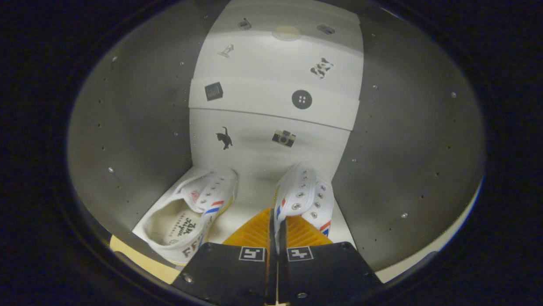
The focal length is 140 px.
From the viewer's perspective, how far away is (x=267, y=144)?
27.5cm

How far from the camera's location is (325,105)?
0.769 ft

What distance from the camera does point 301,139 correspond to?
26.5 centimetres

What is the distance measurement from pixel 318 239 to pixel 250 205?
0.483 ft

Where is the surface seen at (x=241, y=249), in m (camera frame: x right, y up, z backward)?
(-0.019, -0.068, -0.066)

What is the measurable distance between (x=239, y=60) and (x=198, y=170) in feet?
0.945

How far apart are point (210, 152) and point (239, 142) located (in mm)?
77

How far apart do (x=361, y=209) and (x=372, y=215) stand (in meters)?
0.030

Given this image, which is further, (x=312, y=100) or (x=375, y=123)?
(x=312, y=100)

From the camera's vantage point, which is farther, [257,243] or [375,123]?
[375,123]

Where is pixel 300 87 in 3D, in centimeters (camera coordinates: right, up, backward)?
(5.2, 13.5, -22.5)

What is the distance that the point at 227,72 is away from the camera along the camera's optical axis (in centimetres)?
21.9

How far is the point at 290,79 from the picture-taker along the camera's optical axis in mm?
221

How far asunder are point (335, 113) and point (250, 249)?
267 mm

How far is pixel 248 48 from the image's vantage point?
0.196 m

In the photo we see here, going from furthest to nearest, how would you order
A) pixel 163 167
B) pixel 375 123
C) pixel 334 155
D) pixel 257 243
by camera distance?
pixel 334 155 > pixel 163 167 > pixel 375 123 > pixel 257 243

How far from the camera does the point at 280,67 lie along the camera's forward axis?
0.212 meters

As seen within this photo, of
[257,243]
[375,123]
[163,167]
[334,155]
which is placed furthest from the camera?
[334,155]

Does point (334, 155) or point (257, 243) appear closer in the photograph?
point (257, 243)

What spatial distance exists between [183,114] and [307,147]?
0.868ft

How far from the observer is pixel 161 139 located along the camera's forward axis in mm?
192

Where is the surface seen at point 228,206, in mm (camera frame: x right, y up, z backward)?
(-67, -93, -195)

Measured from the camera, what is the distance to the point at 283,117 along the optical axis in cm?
25.1
